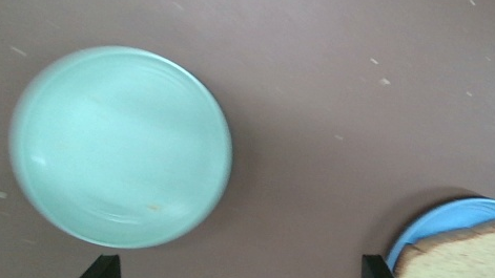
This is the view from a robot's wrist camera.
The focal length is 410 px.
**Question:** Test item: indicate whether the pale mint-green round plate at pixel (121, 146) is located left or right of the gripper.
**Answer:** left

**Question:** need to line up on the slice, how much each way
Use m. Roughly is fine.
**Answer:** right: 0.22, then down: 0.14

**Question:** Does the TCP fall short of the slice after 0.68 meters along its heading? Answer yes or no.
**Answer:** no

